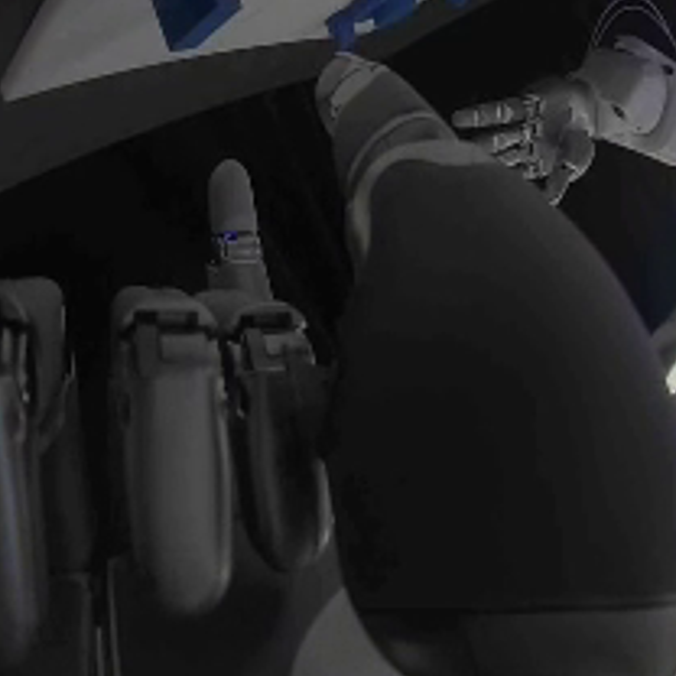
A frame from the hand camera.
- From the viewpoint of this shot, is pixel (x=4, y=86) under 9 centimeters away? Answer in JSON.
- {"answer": false}
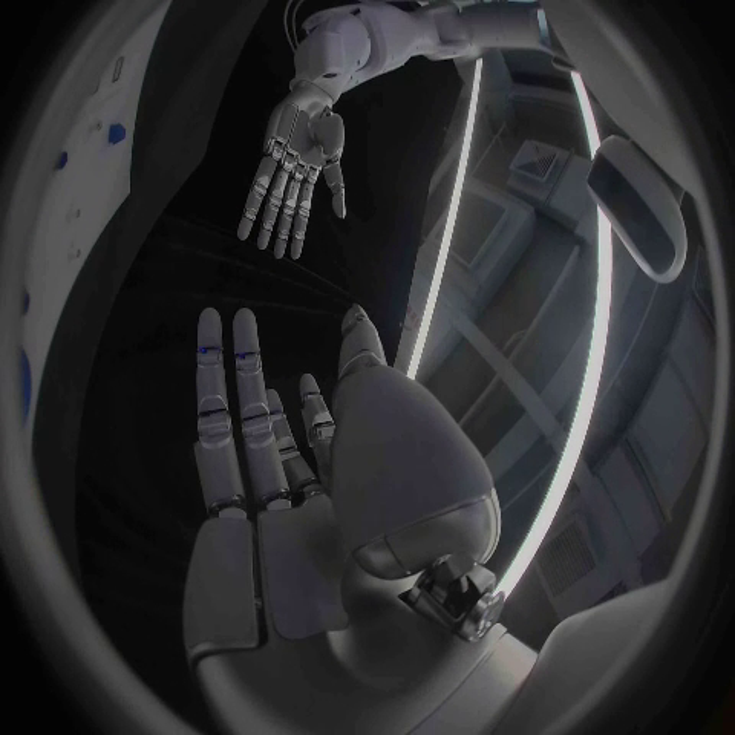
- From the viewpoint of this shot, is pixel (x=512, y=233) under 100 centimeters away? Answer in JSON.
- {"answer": false}
